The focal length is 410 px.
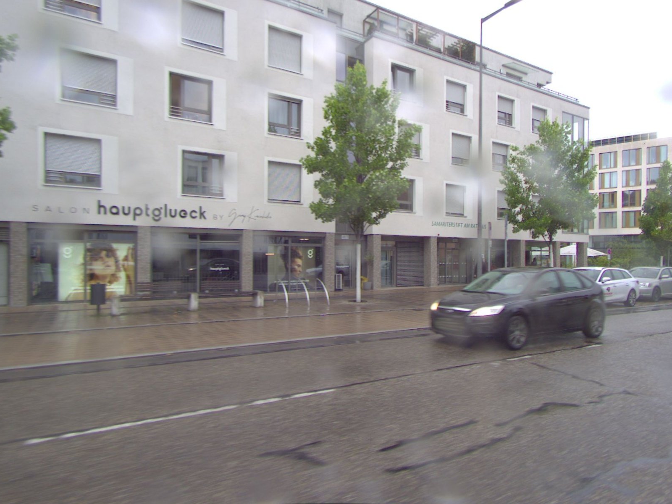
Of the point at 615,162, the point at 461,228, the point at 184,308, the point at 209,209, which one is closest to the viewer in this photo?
the point at 184,308

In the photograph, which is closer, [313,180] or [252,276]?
[313,180]

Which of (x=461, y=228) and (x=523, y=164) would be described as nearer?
(x=523, y=164)

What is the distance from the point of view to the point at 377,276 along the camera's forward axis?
73.0 feet

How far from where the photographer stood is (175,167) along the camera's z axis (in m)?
16.9

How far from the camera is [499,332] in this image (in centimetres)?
780

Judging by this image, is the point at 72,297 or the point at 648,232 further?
the point at 648,232

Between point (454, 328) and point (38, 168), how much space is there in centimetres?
1495

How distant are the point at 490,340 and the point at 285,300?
27.1ft

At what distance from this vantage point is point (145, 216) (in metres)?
16.3

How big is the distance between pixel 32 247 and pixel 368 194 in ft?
39.6

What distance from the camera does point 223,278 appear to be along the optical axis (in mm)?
14095

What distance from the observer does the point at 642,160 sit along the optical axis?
67.8m

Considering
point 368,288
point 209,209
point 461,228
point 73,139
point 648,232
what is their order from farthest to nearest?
1. point 648,232
2. point 461,228
3. point 368,288
4. point 209,209
5. point 73,139

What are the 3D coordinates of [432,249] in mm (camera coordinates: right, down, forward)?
(5686, -132, 24334)

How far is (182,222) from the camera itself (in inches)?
671

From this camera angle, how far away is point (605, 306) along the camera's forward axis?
9.13 m

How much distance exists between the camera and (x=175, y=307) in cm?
1320

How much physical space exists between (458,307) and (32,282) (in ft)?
48.0

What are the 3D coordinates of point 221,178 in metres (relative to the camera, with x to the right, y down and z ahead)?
(-5.00, -3.07, 18.01)

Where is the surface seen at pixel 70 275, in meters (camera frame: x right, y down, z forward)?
(-9.88, 0.84, 15.34)

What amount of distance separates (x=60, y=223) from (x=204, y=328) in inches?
266

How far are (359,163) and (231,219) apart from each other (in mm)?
6437
